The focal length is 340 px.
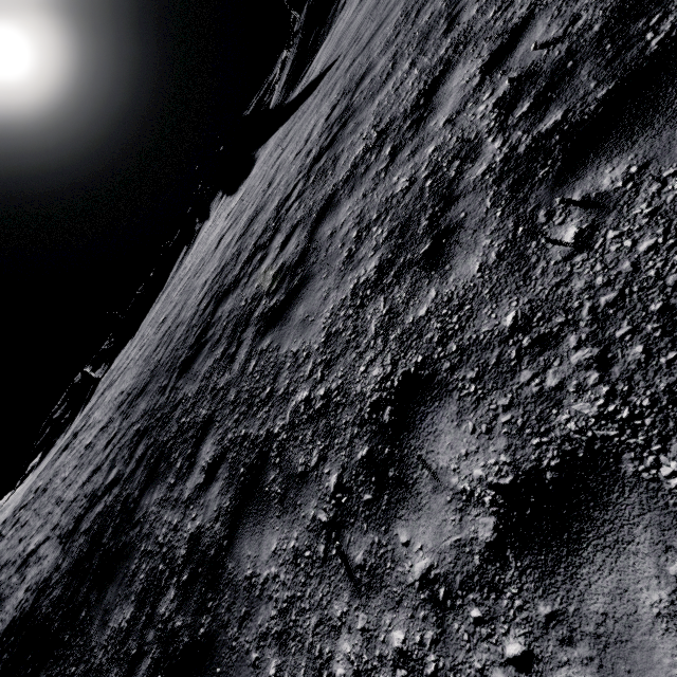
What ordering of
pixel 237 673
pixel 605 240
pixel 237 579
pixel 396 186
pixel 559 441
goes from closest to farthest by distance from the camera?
pixel 559 441, pixel 605 240, pixel 237 673, pixel 237 579, pixel 396 186

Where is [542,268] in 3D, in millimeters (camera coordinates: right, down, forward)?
(1228, -424, 2041)

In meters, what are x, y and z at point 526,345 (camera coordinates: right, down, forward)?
(1.07, 0.04, 1.92)

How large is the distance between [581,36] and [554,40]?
281mm

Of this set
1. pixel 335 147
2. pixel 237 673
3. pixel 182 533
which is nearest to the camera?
pixel 237 673

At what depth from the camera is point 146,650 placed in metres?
3.97

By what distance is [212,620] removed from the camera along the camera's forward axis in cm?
323

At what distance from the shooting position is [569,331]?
1773mm

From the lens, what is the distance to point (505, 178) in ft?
8.55

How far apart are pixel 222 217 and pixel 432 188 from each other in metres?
17.4

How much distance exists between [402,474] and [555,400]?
3.39 ft

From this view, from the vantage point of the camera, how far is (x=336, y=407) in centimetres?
304

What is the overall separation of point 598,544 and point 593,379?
0.70 meters

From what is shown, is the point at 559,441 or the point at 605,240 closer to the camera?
the point at 559,441

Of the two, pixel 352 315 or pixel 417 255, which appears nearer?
pixel 417 255

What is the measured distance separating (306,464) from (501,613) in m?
1.85

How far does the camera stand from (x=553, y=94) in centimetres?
258

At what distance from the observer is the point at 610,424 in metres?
1.49

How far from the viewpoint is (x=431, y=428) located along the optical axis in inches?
86.4

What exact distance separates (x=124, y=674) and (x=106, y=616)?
5.51 ft

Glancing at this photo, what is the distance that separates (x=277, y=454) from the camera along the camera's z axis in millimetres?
3504

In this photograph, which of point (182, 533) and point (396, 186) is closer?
point (396, 186)

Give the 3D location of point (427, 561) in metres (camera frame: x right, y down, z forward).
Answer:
(0.49, 1.23, 1.87)
